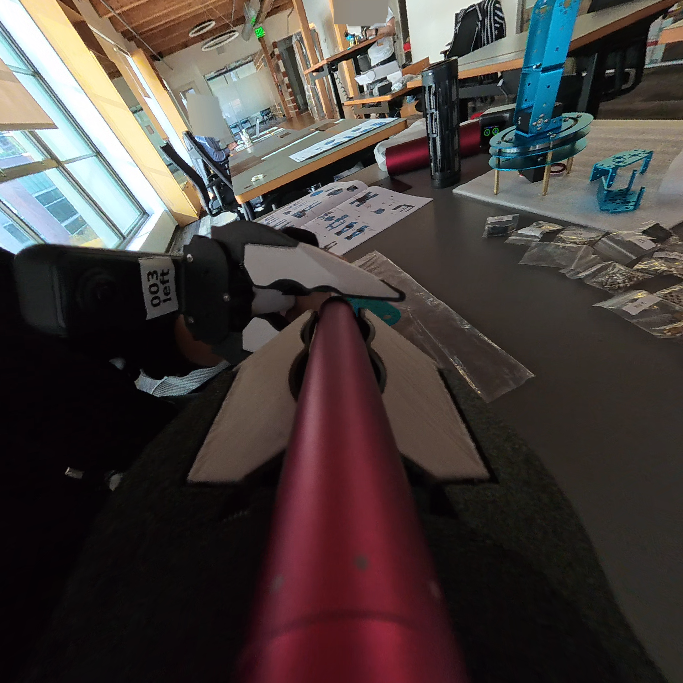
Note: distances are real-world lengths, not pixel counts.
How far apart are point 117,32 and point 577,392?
823.0 cm

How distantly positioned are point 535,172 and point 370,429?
0.525 meters

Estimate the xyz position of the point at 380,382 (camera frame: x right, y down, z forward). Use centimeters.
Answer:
(1.3, 1.4, 9.8)

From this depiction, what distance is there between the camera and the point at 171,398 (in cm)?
46.9

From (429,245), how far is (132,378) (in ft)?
1.502

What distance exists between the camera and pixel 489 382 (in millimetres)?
246

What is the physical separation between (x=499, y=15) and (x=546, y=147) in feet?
11.250

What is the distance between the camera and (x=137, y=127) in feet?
12.084

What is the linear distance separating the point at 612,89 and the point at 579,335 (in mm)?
2412

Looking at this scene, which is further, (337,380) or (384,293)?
(384,293)

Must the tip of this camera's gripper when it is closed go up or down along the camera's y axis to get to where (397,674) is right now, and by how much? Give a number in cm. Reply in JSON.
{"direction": "down", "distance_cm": 5.8}

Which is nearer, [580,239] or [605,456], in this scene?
[605,456]

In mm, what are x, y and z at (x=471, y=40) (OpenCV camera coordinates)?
(1184, -2752, 2616)

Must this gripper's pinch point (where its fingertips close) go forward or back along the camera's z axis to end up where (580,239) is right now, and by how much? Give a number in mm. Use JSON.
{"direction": "forward", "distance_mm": 177}

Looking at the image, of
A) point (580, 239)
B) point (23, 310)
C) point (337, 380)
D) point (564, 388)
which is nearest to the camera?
point (337, 380)

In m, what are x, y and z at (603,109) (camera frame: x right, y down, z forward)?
(2.372, -2.099, 2.595)

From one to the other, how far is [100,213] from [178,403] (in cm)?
386.5

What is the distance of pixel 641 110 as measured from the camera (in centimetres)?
231.1

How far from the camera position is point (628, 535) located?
0.157m

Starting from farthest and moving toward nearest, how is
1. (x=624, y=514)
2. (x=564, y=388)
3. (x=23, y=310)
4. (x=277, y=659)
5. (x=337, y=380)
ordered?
1. (x=564, y=388)
2. (x=624, y=514)
3. (x=23, y=310)
4. (x=337, y=380)
5. (x=277, y=659)

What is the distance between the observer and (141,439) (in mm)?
307

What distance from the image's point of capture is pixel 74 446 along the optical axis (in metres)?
0.247

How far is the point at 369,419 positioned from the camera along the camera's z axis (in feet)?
0.210

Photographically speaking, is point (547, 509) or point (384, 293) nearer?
point (547, 509)

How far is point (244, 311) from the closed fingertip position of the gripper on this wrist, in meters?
0.083

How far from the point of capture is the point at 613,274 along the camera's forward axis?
0.924ft

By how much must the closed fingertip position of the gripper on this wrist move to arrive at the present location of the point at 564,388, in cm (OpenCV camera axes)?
(17.4, 5.2, 7.1)
